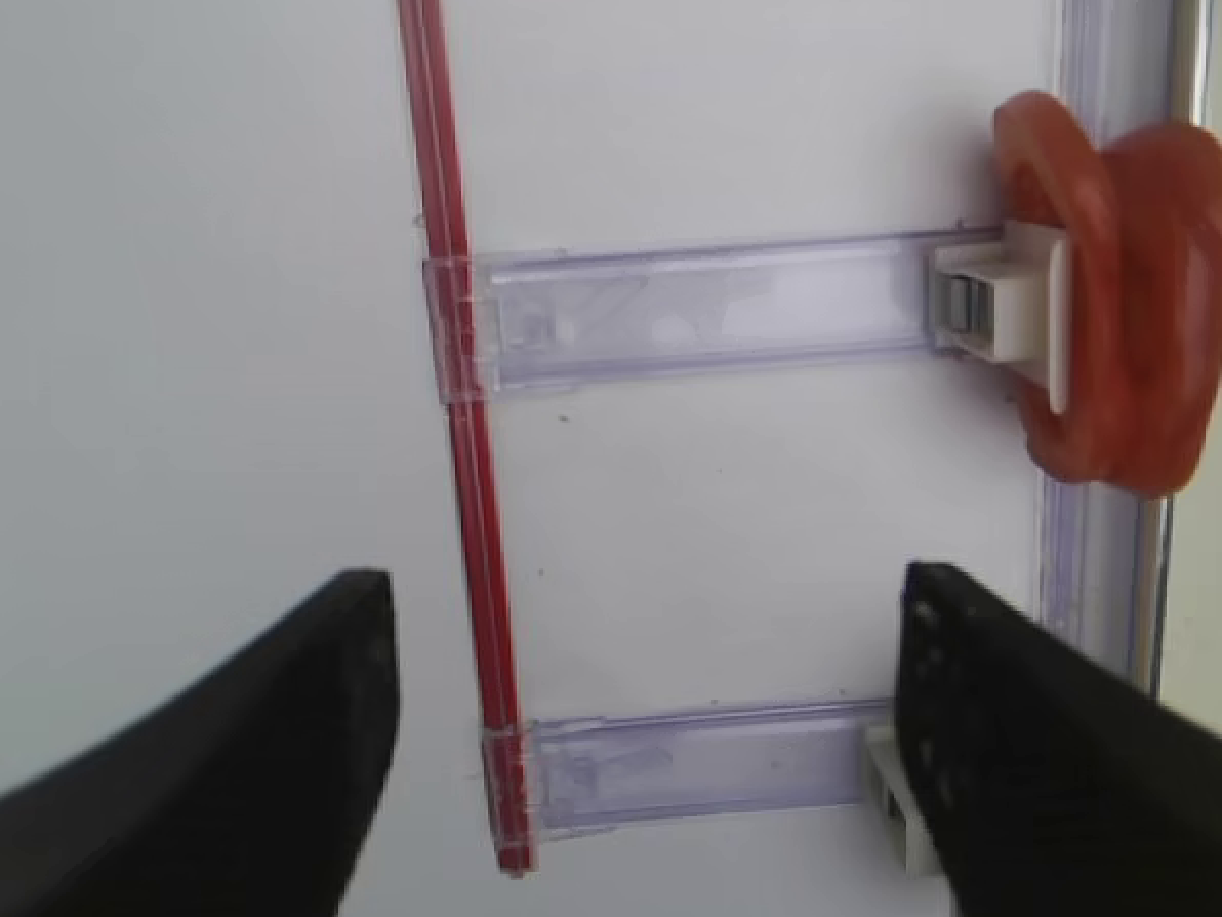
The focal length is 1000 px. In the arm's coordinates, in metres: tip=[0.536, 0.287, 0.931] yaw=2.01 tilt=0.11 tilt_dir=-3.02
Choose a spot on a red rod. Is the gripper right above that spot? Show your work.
Red rod: at (482, 561)
Going straight down, the gripper lands at: (618, 355)
Offset right in the picture ~ -0.040 m
Offset up in the picture ~ -0.060 m
Picture right, in the arm's axes = (cos(yaw), sin(yaw)) = (cos(2.01), sin(2.01)) = (-0.425, 0.905)
Picture up, in the arm's axes = (-sin(yaw), cos(yaw)) = (-0.905, -0.425)
Move = offset right * picture right + offset up * picture up = -0.040 * (-0.425, 0.905) + (-0.060) * (-0.905, -0.425) = (0.071, -0.011) m
Goal = tip + move = (0.536, 0.287) + (0.071, -0.011) = (0.607, 0.276) m
Distance to move = sqrt(0.071**2 + (-0.011)**2) = 0.072 m
Lined up (within 0.02 m)? 0.072 >= 0.02, so no
